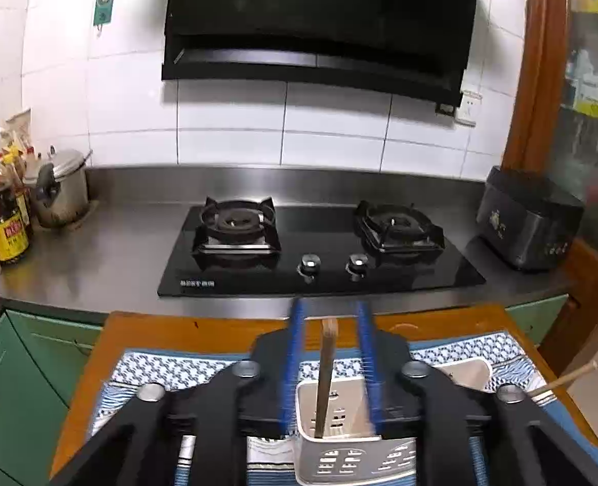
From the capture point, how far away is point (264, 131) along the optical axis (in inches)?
35.49

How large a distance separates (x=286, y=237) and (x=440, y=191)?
1.983ft

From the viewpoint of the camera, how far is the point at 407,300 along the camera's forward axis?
61.7cm

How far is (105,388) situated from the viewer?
350 mm

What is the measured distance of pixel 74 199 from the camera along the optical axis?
758 millimetres

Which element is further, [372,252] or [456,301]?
[372,252]

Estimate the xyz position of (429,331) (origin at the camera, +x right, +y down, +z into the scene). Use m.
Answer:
(0.227, 0.161, 0.512)

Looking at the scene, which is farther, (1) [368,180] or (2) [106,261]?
(1) [368,180]

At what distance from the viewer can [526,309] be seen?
65.8cm

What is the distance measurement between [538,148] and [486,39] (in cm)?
44.0

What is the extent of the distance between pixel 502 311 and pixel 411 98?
0.698 metres

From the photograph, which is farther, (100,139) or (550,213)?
(100,139)

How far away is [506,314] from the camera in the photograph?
1.788ft

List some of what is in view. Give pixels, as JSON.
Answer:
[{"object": "wooden chopstick", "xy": [327, 379]}]

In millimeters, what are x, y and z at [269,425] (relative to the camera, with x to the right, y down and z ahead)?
(-8, 42, 64)

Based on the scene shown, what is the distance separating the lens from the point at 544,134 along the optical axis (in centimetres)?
82.0

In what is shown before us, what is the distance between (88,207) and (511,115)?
1.536 metres

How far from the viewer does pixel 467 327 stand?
515 mm
